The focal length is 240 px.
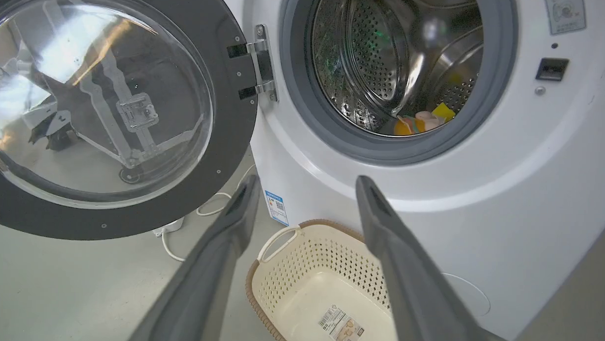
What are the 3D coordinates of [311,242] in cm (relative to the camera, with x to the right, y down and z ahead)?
(2.1, 16.9, 56.7)

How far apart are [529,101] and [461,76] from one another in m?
0.40

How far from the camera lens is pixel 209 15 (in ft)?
1.20

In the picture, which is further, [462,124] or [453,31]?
[453,31]

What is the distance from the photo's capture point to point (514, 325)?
38.4 centimetres

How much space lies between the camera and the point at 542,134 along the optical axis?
0.841ft

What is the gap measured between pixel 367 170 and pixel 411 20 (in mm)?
437

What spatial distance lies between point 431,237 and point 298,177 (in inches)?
11.33

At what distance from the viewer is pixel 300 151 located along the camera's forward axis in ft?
1.75

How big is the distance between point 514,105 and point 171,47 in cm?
43.9

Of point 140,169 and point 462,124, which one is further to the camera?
point 140,169

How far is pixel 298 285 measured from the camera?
0.57 metres

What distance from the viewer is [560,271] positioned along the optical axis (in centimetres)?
29.6

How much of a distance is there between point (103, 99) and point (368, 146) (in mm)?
406

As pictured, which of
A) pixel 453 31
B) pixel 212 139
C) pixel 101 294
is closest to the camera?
pixel 212 139

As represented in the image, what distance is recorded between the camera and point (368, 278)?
1.703 feet

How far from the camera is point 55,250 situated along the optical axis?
0.81 metres

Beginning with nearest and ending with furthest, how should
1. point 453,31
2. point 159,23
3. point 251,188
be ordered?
1. point 251,188
2. point 159,23
3. point 453,31

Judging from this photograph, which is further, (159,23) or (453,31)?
(453,31)

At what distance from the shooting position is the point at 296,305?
1.780 ft

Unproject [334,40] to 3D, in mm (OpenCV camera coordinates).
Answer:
(93, -377, 694)

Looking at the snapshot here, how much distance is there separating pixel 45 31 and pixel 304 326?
2.066 ft

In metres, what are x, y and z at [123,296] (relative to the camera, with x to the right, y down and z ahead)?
(-0.476, 0.337, 0.624)
